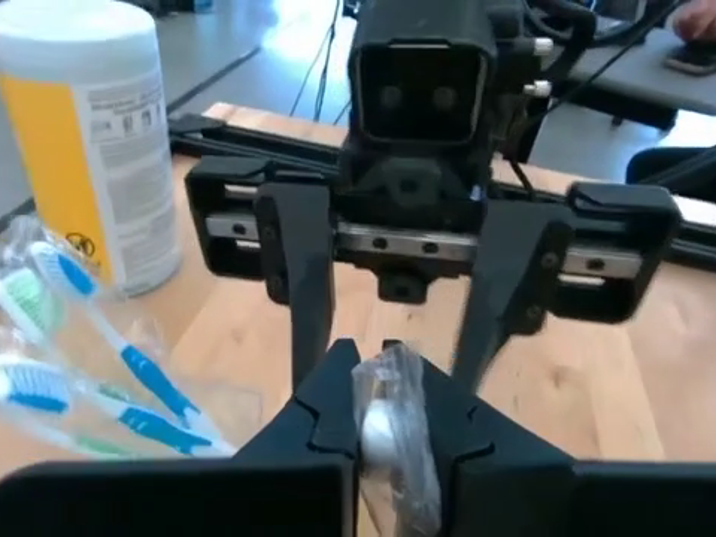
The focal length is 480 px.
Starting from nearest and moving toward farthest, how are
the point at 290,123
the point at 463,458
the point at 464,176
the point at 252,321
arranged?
the point at 463,458 → the point at 464,176 → the point at 252,321 → the point at 290,123

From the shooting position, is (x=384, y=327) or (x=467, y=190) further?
(x=384, y=327)

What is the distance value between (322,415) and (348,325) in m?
0.347

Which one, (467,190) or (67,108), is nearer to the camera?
(467,190)

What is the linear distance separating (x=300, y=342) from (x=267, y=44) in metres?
4.099

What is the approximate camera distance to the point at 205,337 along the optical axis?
0.383 metres

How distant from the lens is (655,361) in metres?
0.436

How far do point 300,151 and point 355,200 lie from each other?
17.81 inches

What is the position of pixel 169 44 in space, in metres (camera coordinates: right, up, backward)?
(-1.418, 1.684, -3.528)

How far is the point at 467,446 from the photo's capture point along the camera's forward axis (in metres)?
0.062

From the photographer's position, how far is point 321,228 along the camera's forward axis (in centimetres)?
17.0

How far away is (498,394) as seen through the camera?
1.256 ft

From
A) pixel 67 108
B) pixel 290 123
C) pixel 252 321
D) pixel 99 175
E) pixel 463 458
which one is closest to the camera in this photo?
pixel 463 458

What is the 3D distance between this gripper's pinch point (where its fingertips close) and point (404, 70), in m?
0.103

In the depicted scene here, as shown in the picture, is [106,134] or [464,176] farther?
[106,134]

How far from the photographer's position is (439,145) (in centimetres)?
18.8

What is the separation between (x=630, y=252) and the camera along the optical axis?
0.178 meters

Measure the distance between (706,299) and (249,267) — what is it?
50.7 cm

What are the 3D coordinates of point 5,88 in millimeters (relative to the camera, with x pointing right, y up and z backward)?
(-226, 115, -293)

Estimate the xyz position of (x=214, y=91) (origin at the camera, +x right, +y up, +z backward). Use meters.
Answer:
(-0.894, 1.093, -2.937)

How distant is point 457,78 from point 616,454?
1.031 ft

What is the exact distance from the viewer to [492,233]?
0.541 ft

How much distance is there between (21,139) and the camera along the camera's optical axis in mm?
315

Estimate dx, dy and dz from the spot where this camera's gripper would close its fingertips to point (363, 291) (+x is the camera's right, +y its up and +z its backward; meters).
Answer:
(0.002, -0.001, -0.344)

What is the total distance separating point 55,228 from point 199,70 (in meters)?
3.210

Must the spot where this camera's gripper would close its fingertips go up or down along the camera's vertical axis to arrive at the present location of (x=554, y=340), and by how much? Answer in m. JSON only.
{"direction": "down", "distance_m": 0.044}

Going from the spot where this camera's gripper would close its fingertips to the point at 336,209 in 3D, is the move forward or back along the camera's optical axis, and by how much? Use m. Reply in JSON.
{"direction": "forward", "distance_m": 0.085}
